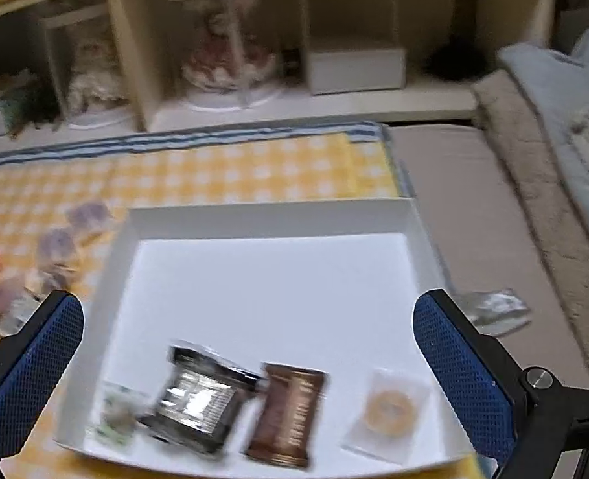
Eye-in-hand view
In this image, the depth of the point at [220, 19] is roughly 56.9 cm.
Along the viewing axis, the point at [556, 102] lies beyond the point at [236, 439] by 11.2 cm.
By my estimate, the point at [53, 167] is 50.5 cm from the camera.
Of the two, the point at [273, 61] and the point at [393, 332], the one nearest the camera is the point at [393, 332].
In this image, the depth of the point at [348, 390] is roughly 31.3 cm.
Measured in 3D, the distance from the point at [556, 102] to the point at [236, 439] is 49.8 cm.
